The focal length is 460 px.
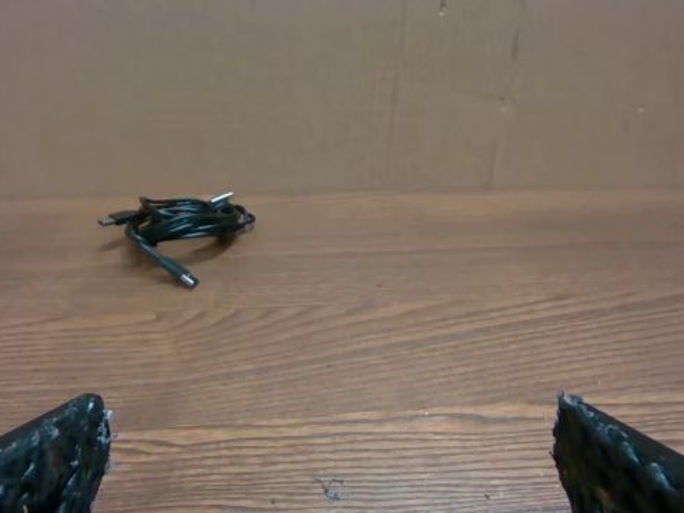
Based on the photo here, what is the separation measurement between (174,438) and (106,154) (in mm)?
410

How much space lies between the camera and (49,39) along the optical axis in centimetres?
49.7

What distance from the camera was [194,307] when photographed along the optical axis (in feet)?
1.299

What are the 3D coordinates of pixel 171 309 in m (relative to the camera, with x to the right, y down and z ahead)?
(-0.144, 0.045, 0.391)

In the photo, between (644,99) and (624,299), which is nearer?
(624,299)

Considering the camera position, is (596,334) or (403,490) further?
(596,334)

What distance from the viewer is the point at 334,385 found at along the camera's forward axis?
324mm

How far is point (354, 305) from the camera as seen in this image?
40.6 centimetres

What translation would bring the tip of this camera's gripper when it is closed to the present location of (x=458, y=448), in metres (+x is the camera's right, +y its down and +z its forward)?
(0.073, 0.084, 0.189)

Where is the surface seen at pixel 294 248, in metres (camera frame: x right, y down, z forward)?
(-0.050, -0.008, 0.487)

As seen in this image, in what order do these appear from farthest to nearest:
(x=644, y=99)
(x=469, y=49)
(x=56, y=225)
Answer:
(x=644, y=99) > (x=469, y=49) > (x=56, y=225)

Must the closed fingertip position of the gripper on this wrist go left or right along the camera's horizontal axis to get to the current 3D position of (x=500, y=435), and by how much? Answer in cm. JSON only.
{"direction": "right", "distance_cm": 10.3}

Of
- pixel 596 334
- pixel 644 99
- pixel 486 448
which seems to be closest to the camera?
pixel 486 448

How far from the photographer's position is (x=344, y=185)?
0.618 metres

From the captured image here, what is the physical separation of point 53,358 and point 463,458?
0.295m

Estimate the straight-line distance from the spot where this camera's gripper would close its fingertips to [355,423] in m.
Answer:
0.215

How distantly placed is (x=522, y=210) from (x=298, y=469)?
1.470 ft

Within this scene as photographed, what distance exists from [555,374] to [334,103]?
15.46 inches

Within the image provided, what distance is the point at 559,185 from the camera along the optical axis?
65.7 centimetres

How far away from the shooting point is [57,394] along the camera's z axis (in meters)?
0.308

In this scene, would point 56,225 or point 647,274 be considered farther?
point 56,225

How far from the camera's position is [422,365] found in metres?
0.344

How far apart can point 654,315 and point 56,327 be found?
506 mm

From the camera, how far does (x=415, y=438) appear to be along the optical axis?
11.37 inches

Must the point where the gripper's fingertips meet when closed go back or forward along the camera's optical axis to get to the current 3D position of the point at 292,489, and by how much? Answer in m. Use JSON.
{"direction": "forward", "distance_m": 0.162}

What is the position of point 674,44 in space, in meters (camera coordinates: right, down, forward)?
(0.420, -0.267, 0.584)

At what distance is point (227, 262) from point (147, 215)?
0.087 metres
